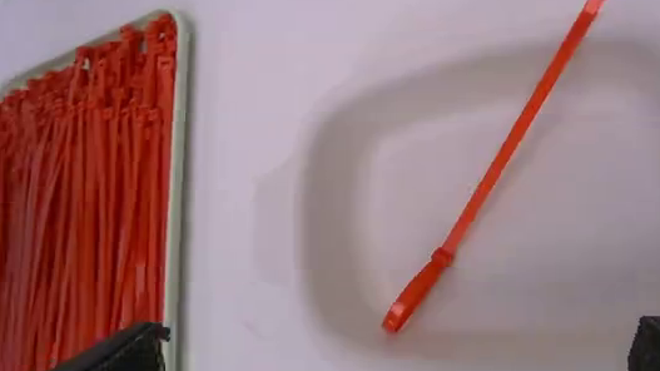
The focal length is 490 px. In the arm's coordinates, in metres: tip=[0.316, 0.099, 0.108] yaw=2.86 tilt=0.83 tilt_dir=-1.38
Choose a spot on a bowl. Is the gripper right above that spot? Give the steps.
Bowl: at (358, 275)
Going straight down, the gripper lands at: (545, 319)
Offset right in the picture ~ -0.093 m
Offset up in the picture ~ 0.022 m
Picture right, in the arm's axes = (cos(yaw), sin(yaw)) = (cos(2.86), sin(2.86)) = (-0.961, 0.278)
Picture up, in the arm's axes = (-sin(yaw), cos(yaw)) = (-0.278, -0.961)
Move = offset right * picture right + offset up * picture up = -0.093 * (-0.961, 0.278) + 0.022 * (-0.278, -0.961) = (0.083, -0.047) m
Target = tip + move = (0.316, 0.099) + (0.083, -0.047) = (0.399, 0.052) m
Distance to move = sqrt(0.083**2 + (-0.047)**2) = 0.095 m
Lined up (within 0.02 m)? 0.095 >= 0.02, so no
